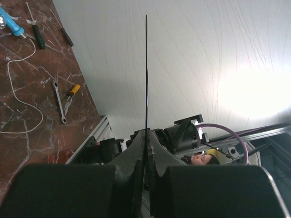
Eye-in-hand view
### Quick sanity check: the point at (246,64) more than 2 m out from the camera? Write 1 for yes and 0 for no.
0

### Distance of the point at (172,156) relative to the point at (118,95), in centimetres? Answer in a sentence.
A straight line from the point at (118,95) to the point at (172,156) would be 79.7 cm long.

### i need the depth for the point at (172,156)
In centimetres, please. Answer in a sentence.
Relative to the camera, the point at (172,156) sits at a depth of 8.7 cm.

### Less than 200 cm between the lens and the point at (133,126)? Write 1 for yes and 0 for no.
1

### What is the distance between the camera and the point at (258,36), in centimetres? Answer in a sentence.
From where the picture was taken, the point at (258,36) is about 73.7 cm away.

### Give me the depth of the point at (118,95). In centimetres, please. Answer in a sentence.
The point at (118,95) is at a depth of 86.6 cm.

